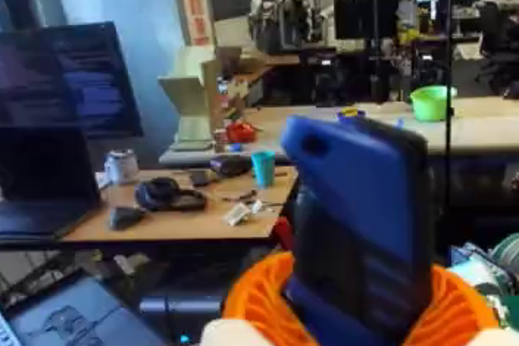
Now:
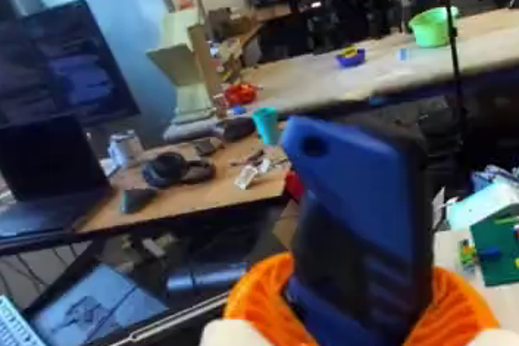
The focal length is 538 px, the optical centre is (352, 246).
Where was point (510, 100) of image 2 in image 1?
[493, 182]
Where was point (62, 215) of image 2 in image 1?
[48, 221]
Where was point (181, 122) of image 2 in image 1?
[179, 150]
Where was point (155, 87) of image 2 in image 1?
[160, 113]
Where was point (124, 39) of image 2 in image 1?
[139, 62]
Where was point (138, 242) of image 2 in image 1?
[110, 258]
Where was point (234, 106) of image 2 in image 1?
[233, 143]
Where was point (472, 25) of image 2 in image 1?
[468, 108]
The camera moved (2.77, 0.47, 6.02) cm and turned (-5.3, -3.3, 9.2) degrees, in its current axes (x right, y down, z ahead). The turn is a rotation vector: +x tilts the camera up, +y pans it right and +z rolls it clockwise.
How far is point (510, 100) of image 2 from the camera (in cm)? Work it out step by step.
In image 1: (493, 182)
Lens distortion: small
Without the rotation = (493, 182) rotated by (5.3, 3.3, -9.2) degrees = (513, 104)
Parallax in y = 104 − 100 = 4 px, too small to triangulate
Depth ≈ 257.9 cm
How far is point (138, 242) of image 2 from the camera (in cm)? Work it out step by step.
In image 1: (110, 258)
Lens distortion: small
Without the rotation = (110, 258) rotated by (5.3, 3.3, -9.2) degrees = (147, 244)
Parallax in x = 147 − 138 = 9 px, too small to triangulate
Depth ≈ 317.3 cm
